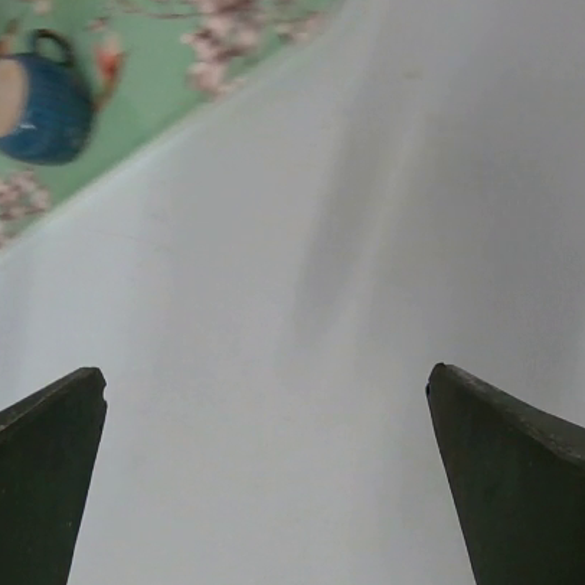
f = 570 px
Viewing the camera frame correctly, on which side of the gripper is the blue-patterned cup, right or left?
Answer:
left
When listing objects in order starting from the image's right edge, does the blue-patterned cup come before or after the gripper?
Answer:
after
